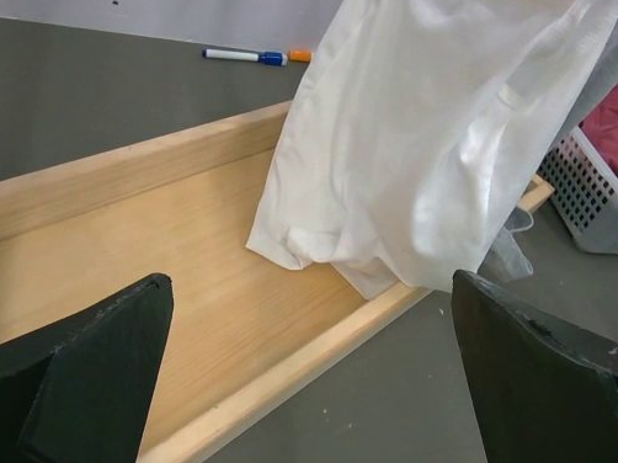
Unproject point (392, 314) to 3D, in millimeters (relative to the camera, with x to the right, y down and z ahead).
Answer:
(68, 68, 396)

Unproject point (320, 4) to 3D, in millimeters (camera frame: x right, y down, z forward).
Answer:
(15, -293, 612)

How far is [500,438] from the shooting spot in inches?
4.38

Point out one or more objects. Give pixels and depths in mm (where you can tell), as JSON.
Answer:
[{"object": "white plastic bag", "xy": [436, 134]}, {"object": "marker", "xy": [240, 54], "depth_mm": 605}]

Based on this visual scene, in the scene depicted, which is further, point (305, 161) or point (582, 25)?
point (305, 161)

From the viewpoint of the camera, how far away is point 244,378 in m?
0.35

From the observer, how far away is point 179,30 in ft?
1.95

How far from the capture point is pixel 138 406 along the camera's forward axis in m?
0.12

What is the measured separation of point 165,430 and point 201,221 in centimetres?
18.0

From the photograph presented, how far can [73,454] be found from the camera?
9.0 centimetres

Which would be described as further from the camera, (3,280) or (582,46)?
(3,280)

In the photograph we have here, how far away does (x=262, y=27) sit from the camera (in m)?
0.62

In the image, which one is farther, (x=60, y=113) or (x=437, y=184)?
(x=60, y=113)

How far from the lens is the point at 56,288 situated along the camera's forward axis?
35.2 centimetres

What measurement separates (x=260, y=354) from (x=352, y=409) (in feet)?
0.27

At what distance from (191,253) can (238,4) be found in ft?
1.15

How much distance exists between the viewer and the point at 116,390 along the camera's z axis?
0.11 meters

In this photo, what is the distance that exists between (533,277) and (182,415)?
1.262 feet
